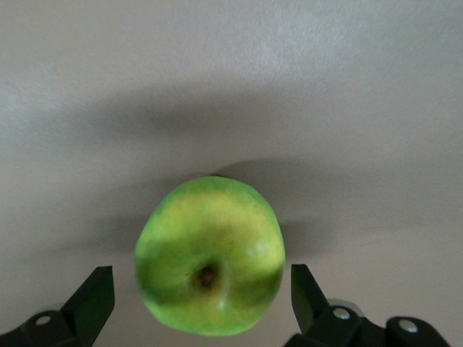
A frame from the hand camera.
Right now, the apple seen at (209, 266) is 26 millimeters from the gripper tips.
